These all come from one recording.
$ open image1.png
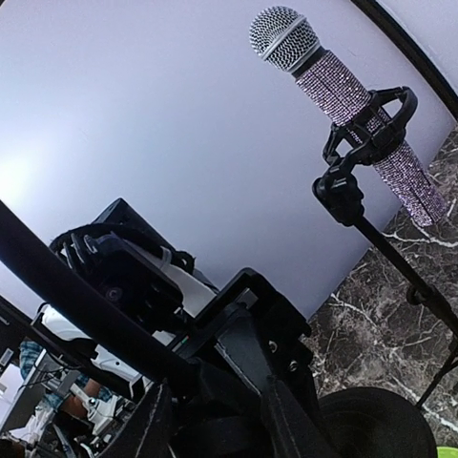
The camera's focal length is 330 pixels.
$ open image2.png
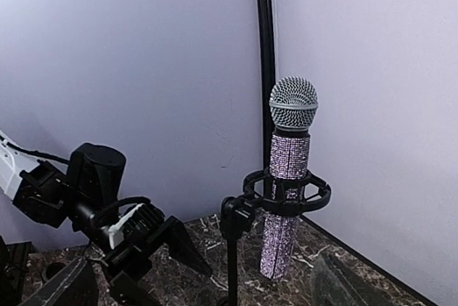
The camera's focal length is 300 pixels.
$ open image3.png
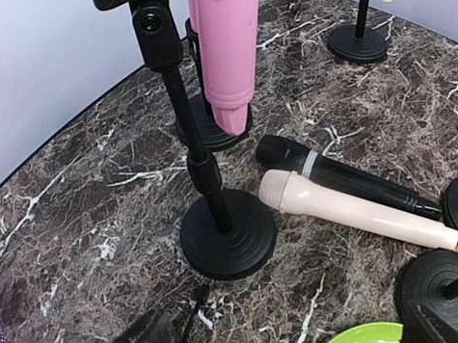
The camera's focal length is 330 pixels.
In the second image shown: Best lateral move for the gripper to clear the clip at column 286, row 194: left.
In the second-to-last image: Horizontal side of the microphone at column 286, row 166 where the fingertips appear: left
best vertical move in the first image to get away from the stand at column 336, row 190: down
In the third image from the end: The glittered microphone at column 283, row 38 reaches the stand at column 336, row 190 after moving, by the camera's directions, 3.2cm to the right, 11.4cm down and 0.2cm forward.
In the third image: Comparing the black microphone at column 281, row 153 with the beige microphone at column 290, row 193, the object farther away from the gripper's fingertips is the black microphone.
